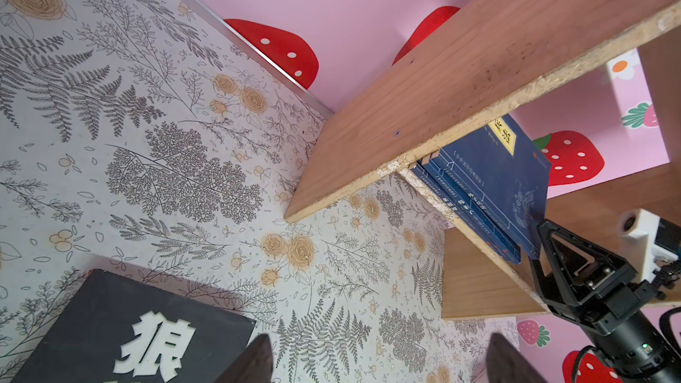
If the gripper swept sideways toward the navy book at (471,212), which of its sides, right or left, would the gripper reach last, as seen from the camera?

Right.

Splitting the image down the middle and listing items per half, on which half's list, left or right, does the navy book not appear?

Left.

